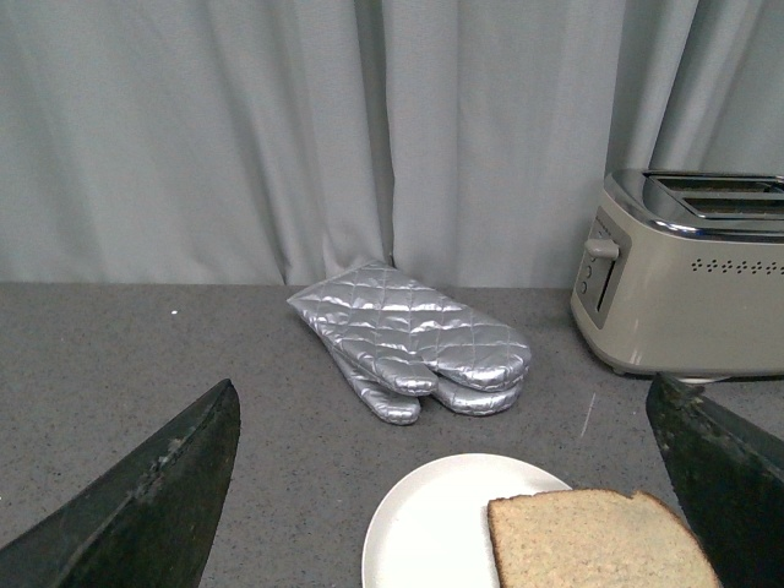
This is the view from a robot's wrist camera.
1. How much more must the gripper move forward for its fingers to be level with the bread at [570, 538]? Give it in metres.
0.142m
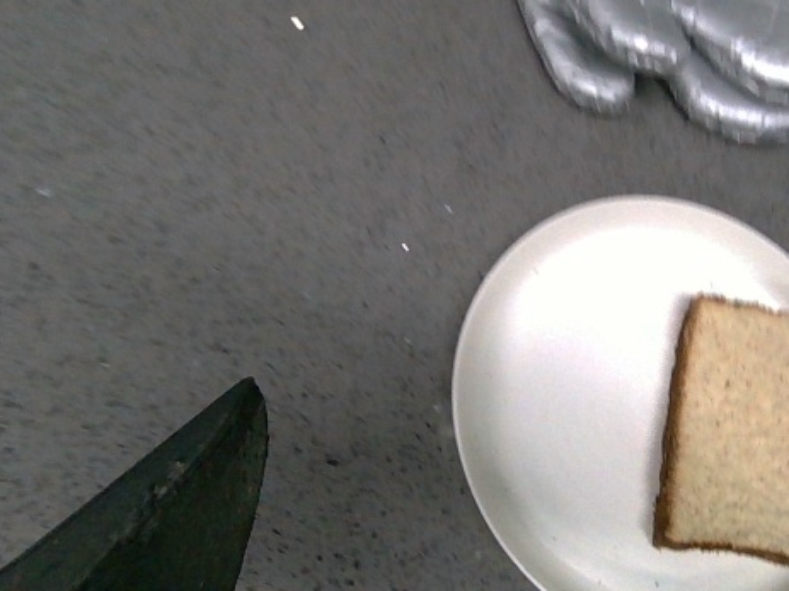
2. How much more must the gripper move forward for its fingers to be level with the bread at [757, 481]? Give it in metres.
0.117m
